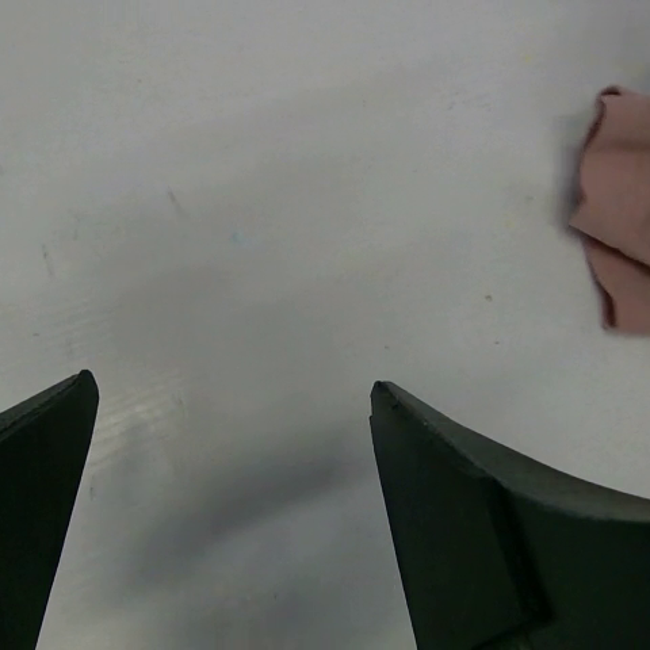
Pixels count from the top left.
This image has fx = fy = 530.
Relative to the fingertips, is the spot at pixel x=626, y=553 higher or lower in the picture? Lower
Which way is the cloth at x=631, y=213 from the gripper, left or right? Right
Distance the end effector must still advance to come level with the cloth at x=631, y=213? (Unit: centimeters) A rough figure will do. About 13 centimeters
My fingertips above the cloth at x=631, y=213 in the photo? No
